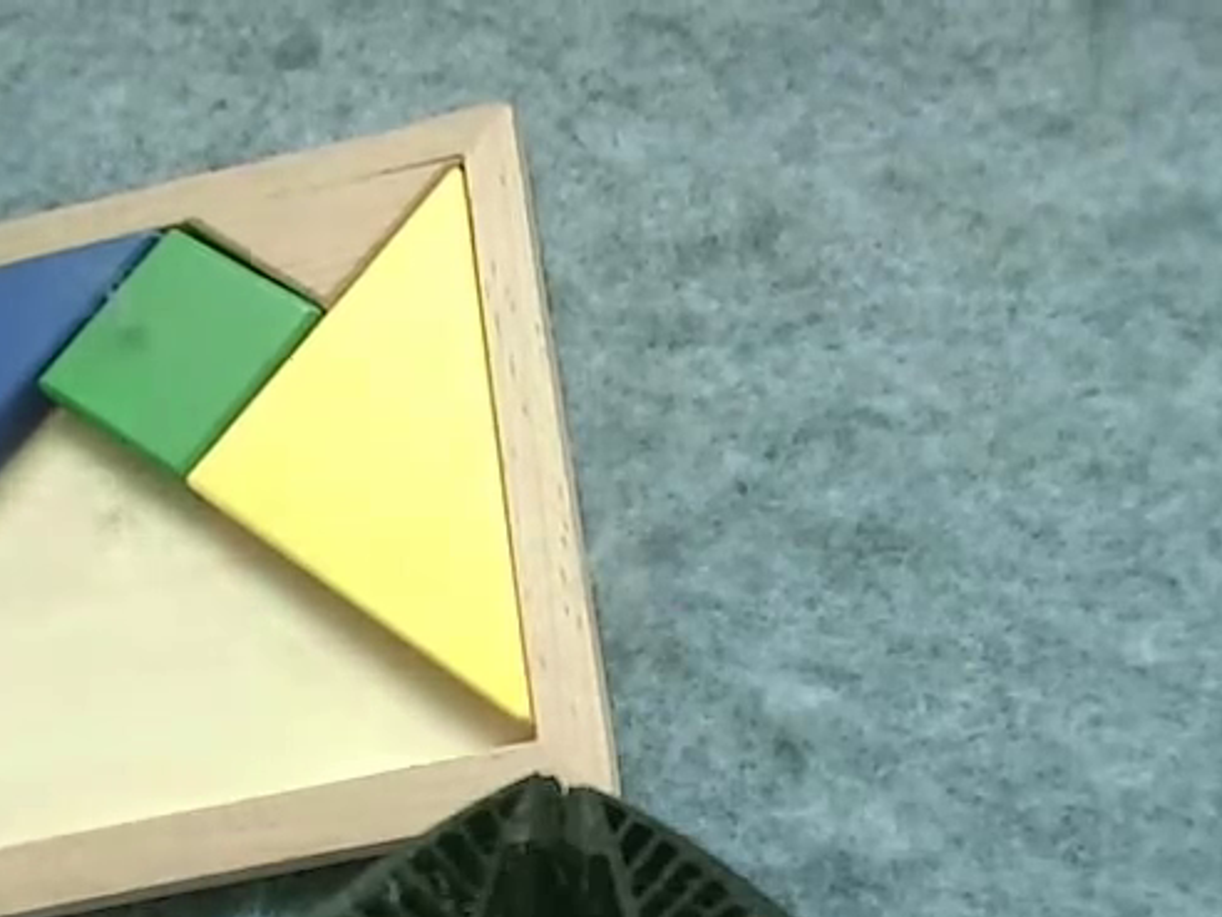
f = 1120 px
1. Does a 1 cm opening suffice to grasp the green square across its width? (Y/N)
N.
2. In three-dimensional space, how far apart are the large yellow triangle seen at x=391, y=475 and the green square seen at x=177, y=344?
4.5 cm.
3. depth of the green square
18.0 cm.
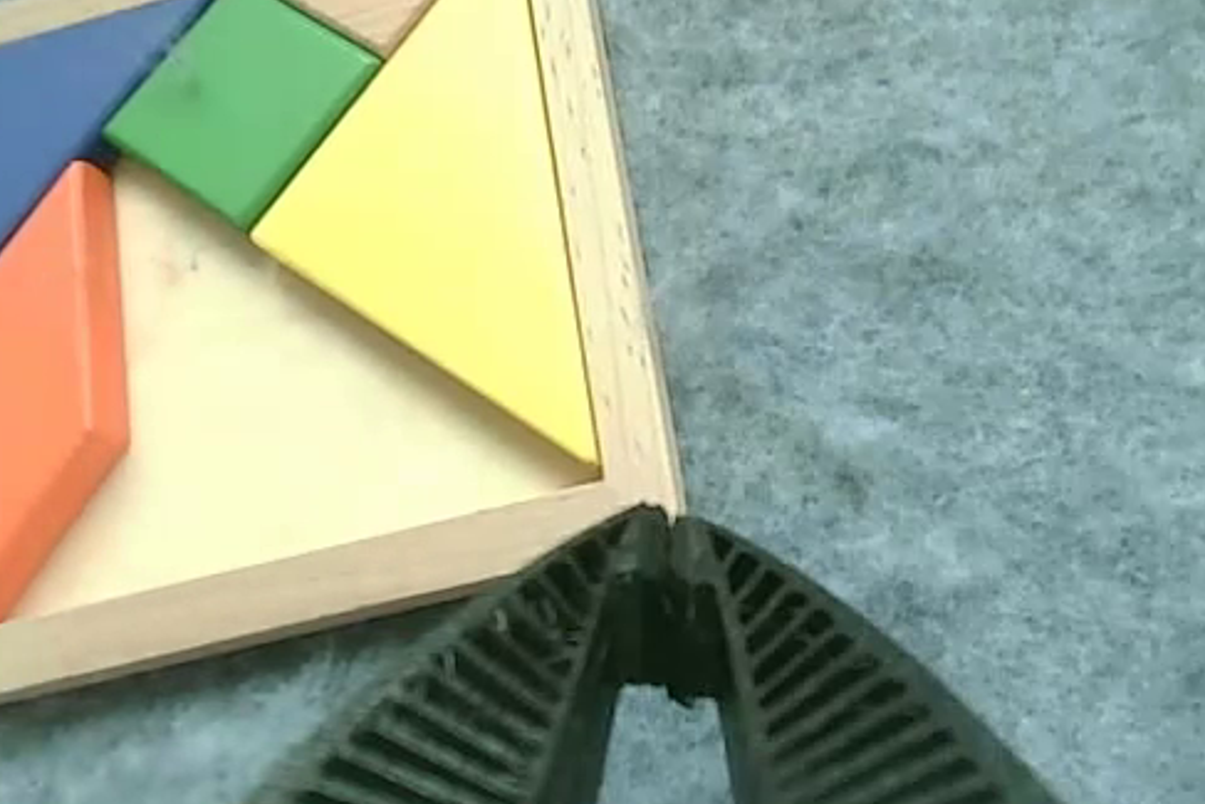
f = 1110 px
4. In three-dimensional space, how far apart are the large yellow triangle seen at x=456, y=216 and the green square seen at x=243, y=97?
4.4 cm.
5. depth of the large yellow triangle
16.7 cm.
